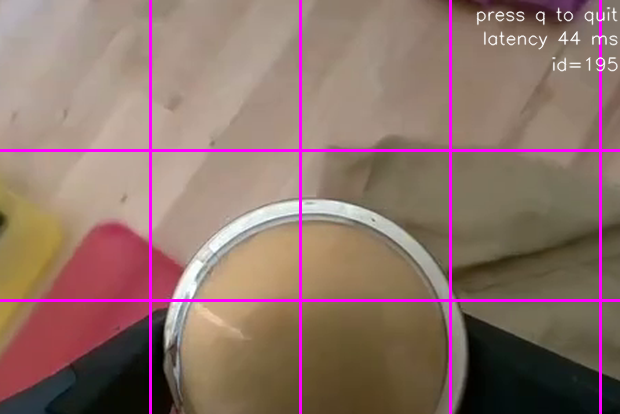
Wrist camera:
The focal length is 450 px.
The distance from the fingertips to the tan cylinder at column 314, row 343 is 1.0 inches.
